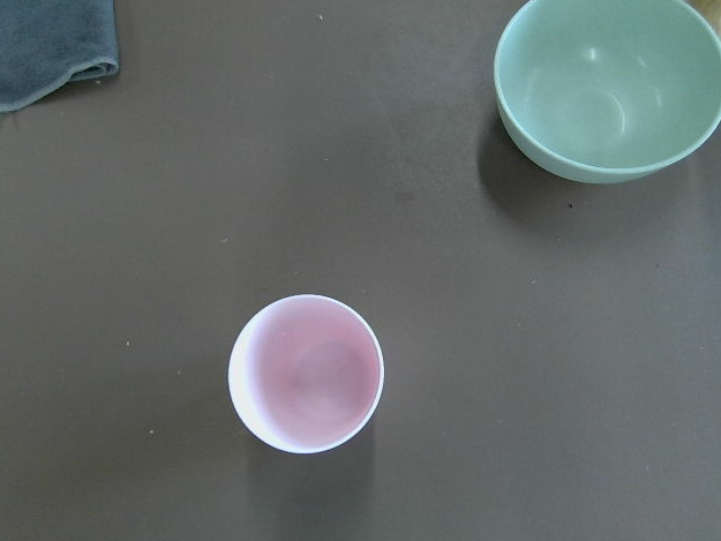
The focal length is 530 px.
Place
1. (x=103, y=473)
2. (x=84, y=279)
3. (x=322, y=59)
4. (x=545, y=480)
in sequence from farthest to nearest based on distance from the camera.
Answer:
1. (x=322, y=59)
2. (x=84, y=279)
3. (x=103, y=473)
4. (x=545, y=480)

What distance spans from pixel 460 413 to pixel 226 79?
0.971 feet

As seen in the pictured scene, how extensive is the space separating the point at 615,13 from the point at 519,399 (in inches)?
10.01

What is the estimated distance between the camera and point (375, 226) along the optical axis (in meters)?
0.365

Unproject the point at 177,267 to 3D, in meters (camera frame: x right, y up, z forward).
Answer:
(-0.127, 0.002, 0.371)

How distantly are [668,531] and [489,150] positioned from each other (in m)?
0.257

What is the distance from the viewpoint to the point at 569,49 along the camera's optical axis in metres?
0.361

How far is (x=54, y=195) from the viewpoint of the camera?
395 millimetres

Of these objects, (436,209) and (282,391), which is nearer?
(282,391)

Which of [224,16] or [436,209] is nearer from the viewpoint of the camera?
[436,209]

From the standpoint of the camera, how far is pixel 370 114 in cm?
38.7

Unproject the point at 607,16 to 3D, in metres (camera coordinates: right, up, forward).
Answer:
(0.160, 0.164, 0.344)

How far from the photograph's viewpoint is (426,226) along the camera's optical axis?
361 millimetres

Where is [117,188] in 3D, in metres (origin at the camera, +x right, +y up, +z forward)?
(-0.178, 0.060, 0.391)

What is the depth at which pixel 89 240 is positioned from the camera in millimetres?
383

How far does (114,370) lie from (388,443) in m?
0.187

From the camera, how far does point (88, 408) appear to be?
0.352 metres

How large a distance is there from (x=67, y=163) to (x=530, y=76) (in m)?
0.341

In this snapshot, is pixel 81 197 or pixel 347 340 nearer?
pixel 347 340

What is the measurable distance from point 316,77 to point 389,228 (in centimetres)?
13.2

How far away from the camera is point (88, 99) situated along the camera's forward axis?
414 millimetres

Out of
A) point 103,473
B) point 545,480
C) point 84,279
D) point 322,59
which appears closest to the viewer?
point 545,480

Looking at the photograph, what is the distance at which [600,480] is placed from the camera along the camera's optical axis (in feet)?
1.019
